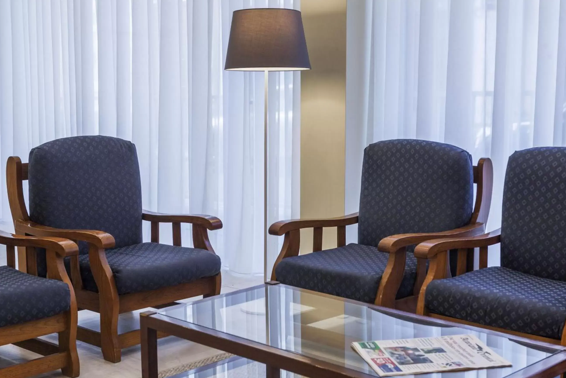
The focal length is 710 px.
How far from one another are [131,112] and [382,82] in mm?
2026

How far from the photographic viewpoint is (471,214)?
3.29m

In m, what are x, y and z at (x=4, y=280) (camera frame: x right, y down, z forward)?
(-1.09, 0.36, 2.78)

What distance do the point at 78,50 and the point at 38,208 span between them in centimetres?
252

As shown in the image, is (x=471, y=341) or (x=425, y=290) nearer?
(x=471, y=341)

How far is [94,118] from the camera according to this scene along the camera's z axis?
544 centimetres

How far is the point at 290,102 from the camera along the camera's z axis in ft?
14.2

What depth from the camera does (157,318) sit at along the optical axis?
229cm

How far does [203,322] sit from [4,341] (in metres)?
0.89

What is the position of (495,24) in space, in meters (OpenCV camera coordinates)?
(1.02, -0.79, 3.43)

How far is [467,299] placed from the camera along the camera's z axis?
2585 millimetres

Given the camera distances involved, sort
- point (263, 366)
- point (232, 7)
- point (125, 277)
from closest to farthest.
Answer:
1. point (263, 366)
2. point (125, 277)
3. point (232, 7)

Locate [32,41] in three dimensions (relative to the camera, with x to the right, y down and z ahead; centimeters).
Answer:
(-209, -123, 597)

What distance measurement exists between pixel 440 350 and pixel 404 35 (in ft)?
7.20

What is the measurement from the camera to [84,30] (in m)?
5.43

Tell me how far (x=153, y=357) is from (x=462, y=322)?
1.12m

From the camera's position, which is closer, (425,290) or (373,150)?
(425,290)

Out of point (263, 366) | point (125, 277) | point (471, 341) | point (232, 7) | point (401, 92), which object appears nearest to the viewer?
point (471, 341)

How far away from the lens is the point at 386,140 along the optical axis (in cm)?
365

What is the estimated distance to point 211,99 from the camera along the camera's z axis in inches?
185

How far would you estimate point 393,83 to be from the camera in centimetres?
384

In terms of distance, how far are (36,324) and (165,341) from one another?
75 centimetres

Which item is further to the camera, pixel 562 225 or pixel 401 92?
pixel 401 92
